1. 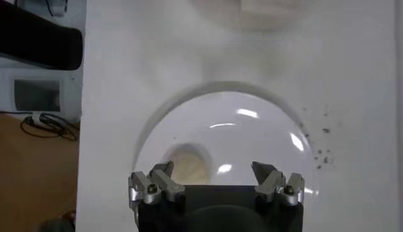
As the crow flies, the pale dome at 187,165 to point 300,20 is 14in.
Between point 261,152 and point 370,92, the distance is 10in.
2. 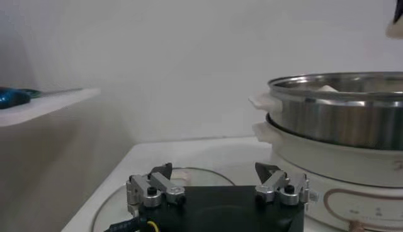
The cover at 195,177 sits 19in from the camera.
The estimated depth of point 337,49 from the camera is 26in.
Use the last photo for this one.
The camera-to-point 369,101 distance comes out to 10in.
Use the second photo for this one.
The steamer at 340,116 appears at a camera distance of 11in.
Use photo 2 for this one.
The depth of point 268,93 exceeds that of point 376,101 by 6in.
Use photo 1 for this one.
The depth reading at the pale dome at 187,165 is 14in.
